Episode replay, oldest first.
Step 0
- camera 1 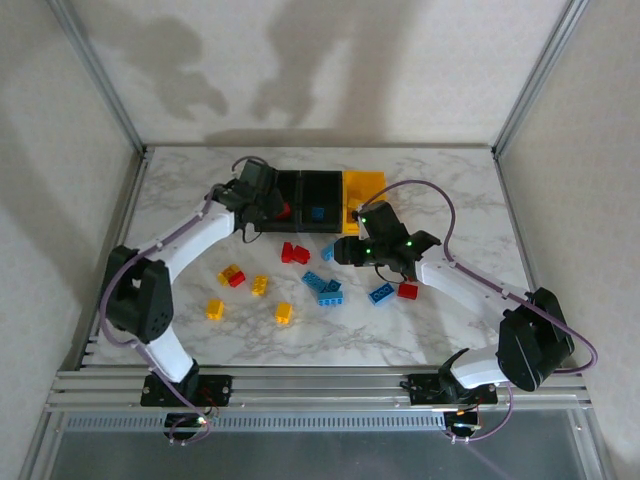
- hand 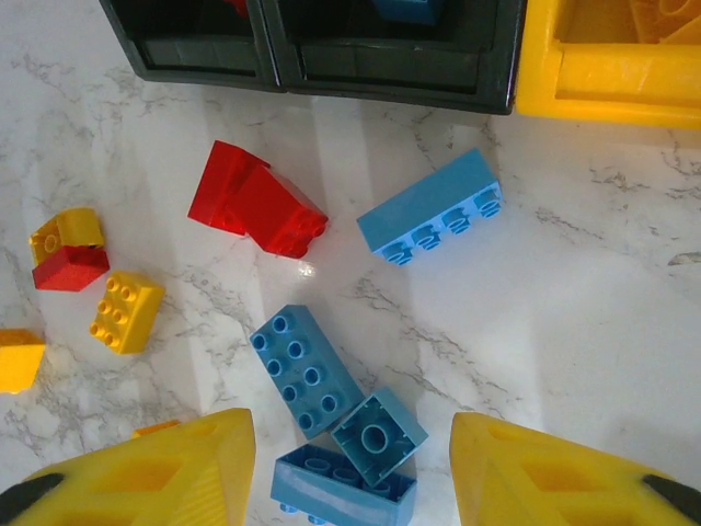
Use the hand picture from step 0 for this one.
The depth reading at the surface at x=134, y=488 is 6.9 centimeters.
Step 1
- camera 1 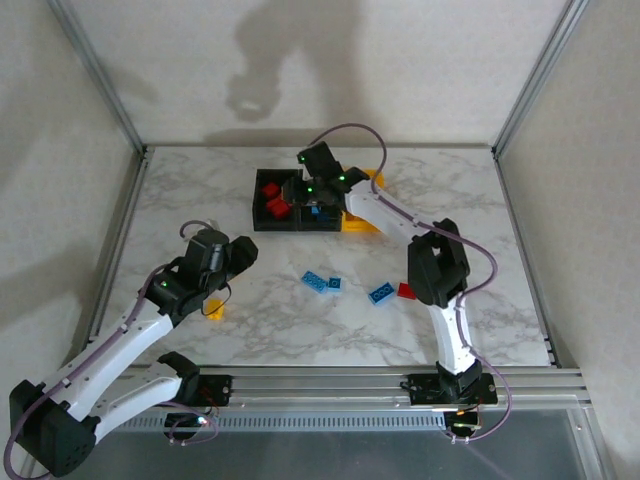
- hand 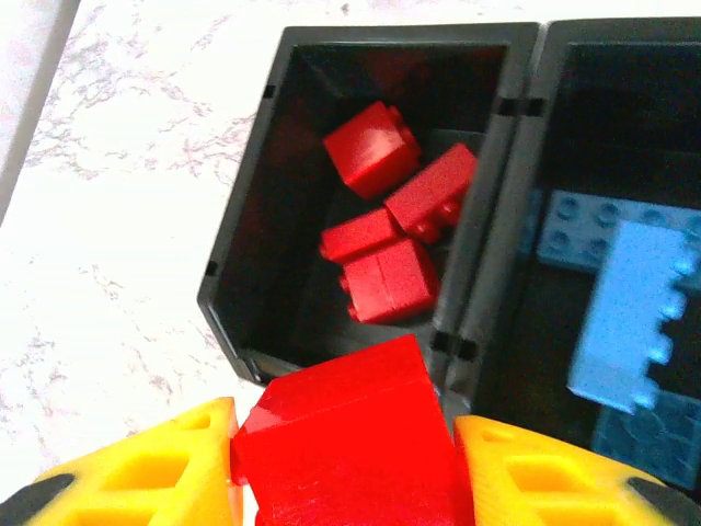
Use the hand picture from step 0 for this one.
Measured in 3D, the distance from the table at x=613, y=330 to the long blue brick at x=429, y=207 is 9.6 centimeters.
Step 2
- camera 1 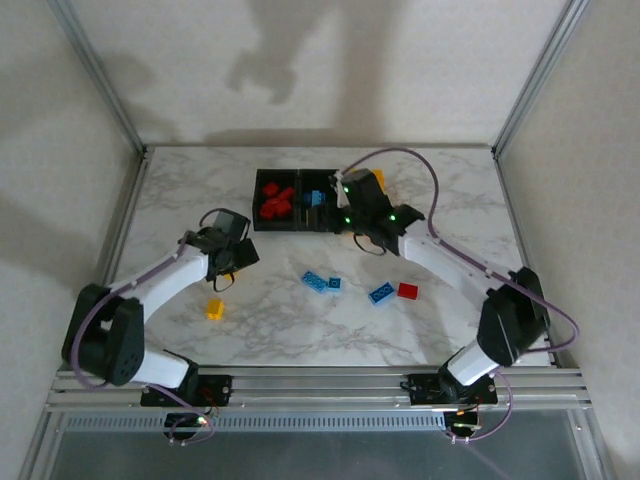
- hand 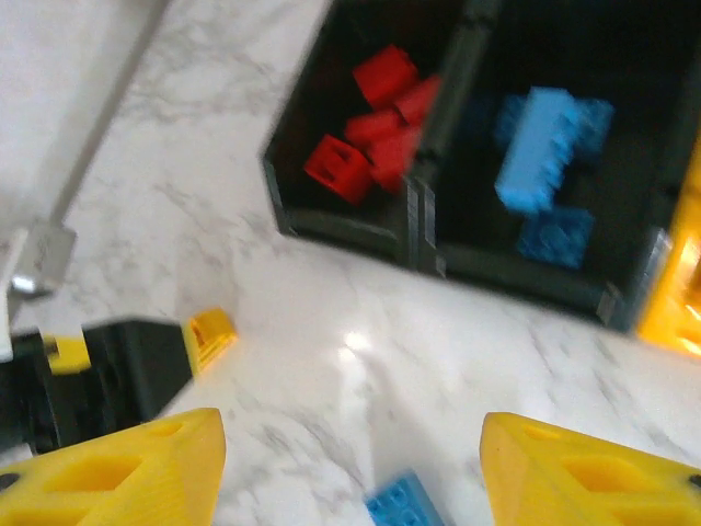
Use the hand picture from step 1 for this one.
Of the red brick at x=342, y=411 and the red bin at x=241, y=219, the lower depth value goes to the red brick.
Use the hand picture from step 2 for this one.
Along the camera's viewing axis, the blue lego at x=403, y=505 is 24.4 centimeters out.
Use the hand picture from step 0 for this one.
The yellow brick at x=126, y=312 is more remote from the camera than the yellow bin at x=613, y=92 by 11.5 centimeters.
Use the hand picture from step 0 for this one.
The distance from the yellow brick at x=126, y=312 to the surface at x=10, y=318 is 16.5 centimeters.
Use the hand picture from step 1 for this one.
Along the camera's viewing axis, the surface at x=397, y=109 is 23.7 centimeters out.
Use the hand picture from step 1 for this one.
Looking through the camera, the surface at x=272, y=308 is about 23.8 centimeters away.
